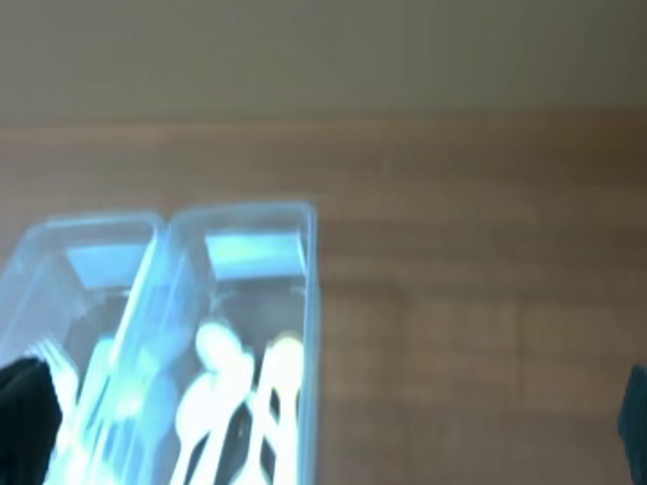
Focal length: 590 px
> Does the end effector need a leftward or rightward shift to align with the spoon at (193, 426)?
Left
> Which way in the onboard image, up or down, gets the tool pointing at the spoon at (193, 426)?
Down
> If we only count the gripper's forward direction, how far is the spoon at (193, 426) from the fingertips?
26.8 cm
